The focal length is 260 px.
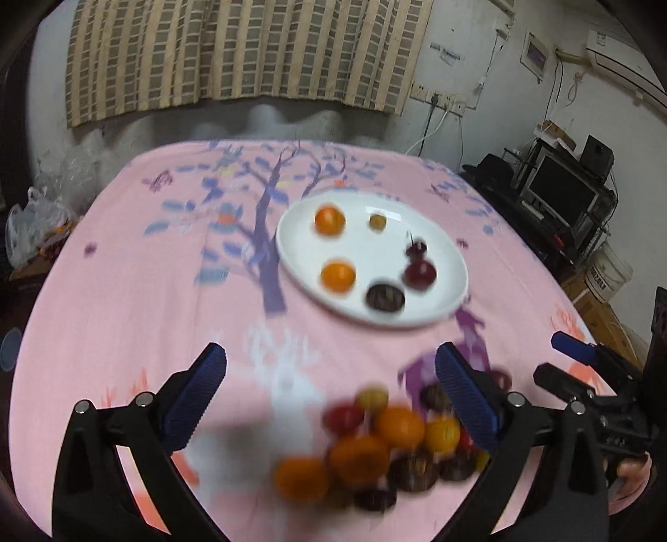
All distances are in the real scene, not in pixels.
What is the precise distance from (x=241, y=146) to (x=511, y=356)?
2.163ft

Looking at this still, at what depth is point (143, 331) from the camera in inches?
7.89

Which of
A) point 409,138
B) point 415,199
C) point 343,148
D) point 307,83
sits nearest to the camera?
point 415,199

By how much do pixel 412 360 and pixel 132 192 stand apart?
0.508 meters

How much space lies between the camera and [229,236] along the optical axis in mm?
326

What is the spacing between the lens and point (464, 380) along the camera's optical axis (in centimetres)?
8.0

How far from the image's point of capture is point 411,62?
2.279 ft

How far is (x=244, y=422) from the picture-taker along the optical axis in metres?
0.175

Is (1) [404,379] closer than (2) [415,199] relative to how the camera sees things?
Yes

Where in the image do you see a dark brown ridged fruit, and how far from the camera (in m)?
(385, 297), 0.262 m

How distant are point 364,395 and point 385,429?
0.123ft

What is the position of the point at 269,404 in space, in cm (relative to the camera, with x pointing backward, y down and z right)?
(-19.1, 10.9, -5.0)

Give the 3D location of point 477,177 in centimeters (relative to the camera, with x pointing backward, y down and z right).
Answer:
(-110.8, -50.1, 76.3)

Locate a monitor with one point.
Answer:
(562, 195)

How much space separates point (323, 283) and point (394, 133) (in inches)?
42.02

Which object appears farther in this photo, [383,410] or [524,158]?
[524,158]

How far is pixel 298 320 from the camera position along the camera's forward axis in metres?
0.254

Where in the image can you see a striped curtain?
(249, 50)

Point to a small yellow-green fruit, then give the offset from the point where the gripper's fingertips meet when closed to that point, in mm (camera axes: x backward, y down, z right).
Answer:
(377, 220), offset (-247, -116, 72)

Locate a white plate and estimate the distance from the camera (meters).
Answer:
(300,249), 0.319 meters

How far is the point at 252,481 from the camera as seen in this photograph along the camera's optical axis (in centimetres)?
14.0

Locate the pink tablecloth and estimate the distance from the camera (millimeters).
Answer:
(146, 292), 231 millimeters

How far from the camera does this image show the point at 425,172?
639 millimetres
